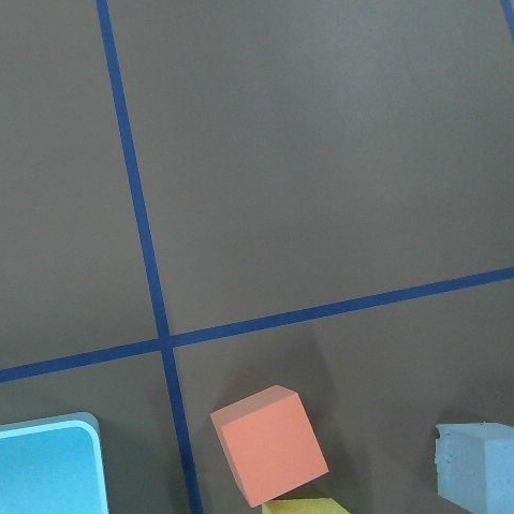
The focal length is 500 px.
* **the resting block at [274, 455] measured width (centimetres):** 6.5
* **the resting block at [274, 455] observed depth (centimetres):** 36.0
